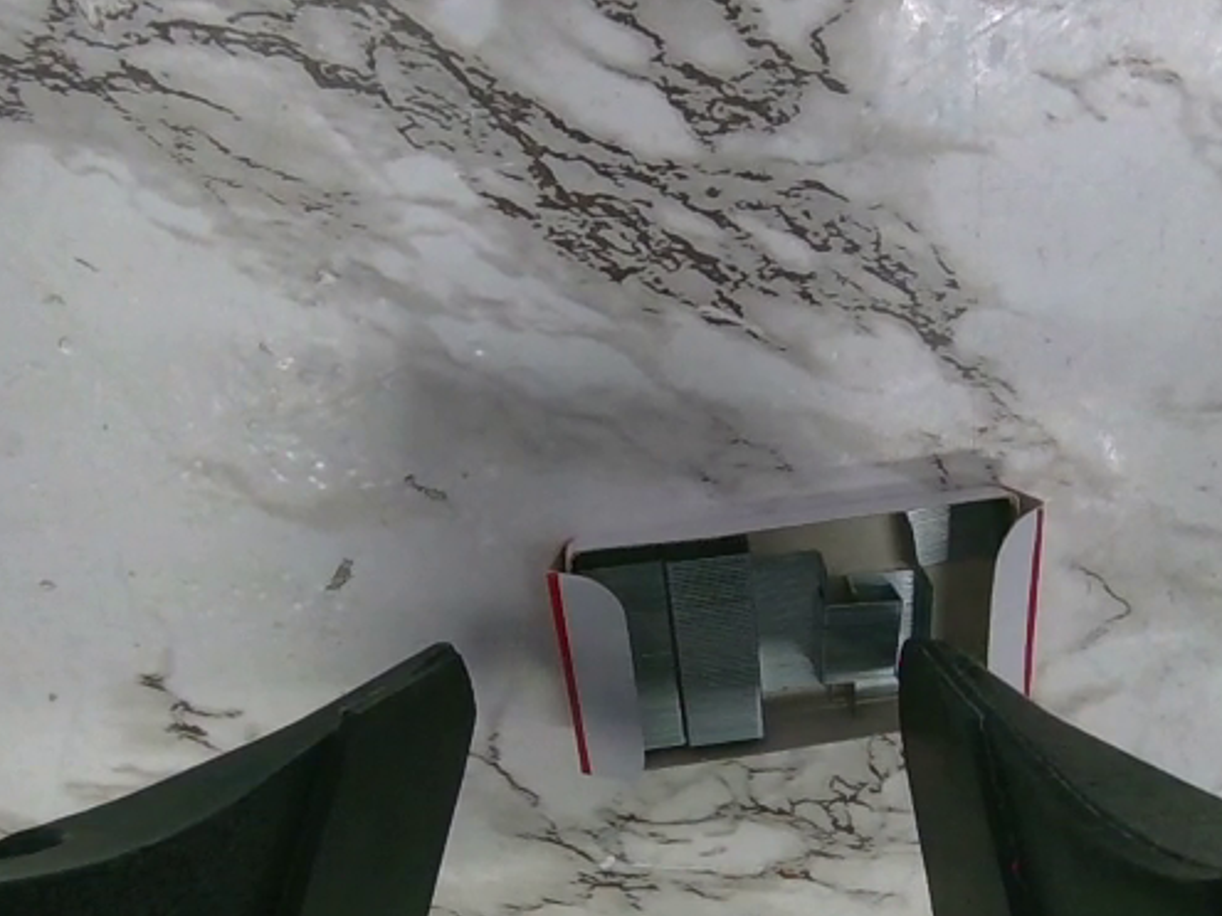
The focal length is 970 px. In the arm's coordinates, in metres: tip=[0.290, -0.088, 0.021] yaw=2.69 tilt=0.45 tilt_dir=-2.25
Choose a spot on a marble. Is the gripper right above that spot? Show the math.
Marble: pixel (378, 267)
Where the gripper would land: (683, 661)
Error right in the picture ≈ -0.039 m
Error up in the picture ≈ 0.059 m
Picture right, in the arm's axes = (cos(yaw), sin(yaw)) = (cos(2.69), sin(2.69)) = (-0.900, 0.436)
Picture up, in the arm's axes = (-sin(yaw), cos(yaw)) = (-0.436, -0.900)
Move = error right × picture right + error up × picture up = -0.039 × (-0.900, 0.436) + 0.059 × (-0.436, -0.900) = (0.009, -0.070) m
Target = tip + move = (0.290, -0.088) + (0.009, -0.070) = (0.299, -0.158) m
Distance to move = √(0.009² + (-0.070)²) = 0.071 m
Lined up (within 0.02 m)? 0.071 ≥ 0.02, so no
